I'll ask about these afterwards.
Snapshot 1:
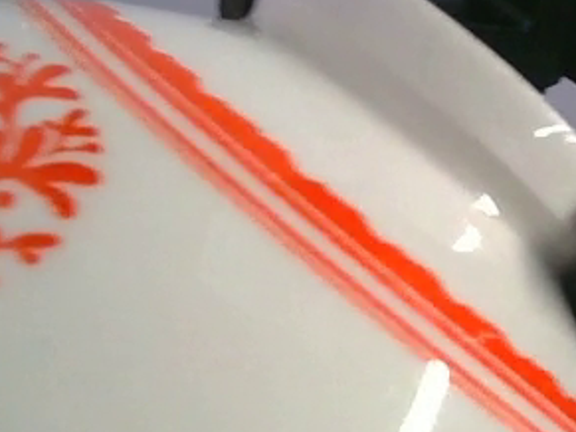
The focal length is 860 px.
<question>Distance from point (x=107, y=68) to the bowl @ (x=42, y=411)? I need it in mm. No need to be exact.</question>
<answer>30 millimetres</answer>
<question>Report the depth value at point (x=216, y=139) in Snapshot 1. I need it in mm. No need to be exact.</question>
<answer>71 millimetres</answer>
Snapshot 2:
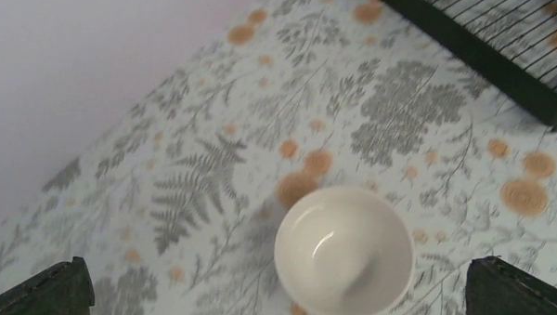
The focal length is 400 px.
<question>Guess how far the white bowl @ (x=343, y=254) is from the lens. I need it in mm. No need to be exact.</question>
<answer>387 millimetres</answer>
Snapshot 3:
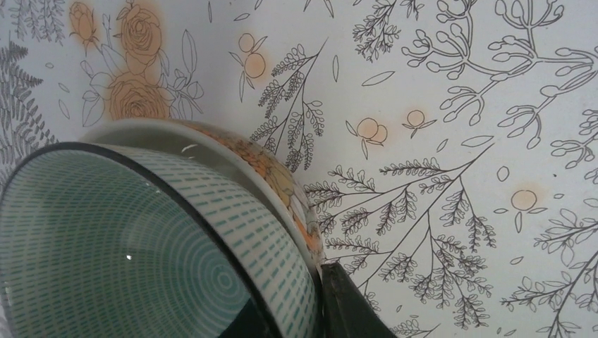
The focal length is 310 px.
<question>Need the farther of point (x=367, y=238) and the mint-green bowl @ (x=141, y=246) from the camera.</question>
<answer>Point (x=367, y=238)</answer>
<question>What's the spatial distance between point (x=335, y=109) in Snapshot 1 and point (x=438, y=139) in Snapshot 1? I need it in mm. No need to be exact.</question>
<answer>9 millimetres</answer>
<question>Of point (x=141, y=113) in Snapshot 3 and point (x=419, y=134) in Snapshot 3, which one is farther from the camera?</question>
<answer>Point (x=141, y=113) in Snapshot 3</answer>
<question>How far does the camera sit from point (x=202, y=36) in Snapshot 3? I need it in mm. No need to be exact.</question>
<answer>148 millimetres</answer>
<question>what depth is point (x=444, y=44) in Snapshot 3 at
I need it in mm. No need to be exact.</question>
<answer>118 millimetres</answer>
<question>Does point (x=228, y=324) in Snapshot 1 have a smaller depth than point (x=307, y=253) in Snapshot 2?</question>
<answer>Yes</answer>
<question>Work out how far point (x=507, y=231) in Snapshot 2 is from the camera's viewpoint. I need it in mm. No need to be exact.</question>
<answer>379 millimetres</answer>
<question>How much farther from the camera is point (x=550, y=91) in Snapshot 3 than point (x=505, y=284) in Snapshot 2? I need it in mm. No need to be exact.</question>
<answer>32 millimetres</answer>
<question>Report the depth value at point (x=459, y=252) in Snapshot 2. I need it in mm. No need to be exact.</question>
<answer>379 millimetres</answer>
